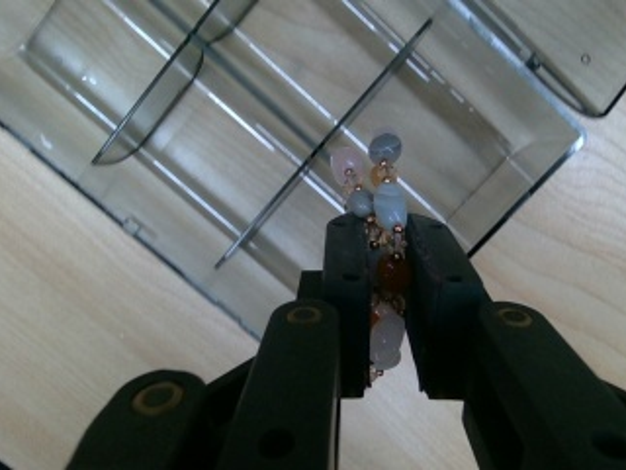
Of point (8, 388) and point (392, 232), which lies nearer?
point (392, 232)

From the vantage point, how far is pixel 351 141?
17.6 centimetres

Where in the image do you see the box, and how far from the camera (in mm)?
[229,147], 182 mm

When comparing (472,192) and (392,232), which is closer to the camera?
(392,232)

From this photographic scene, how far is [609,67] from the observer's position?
6.34 inches

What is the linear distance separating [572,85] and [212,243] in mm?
165

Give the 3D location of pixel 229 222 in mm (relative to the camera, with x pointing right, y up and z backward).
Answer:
(-36, 6, -188)

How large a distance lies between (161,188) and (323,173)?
0.070 metres

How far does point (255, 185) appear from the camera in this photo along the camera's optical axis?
18.4cm

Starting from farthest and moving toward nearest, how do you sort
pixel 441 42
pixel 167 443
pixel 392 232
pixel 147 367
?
pixel 147 367 > pixel 441 42 > pixel 392 232 > pixel 167 443

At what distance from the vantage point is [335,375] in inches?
2.36

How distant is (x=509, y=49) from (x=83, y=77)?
17.4 cm

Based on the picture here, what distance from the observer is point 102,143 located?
187 millimetres

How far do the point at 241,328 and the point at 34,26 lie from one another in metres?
0.150

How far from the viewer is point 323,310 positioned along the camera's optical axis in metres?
0.075

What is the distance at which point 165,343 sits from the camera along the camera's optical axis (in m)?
0.202

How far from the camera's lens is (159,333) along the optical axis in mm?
201

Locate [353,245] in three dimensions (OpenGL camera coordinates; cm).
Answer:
(0.9, -0.2, -9.1)
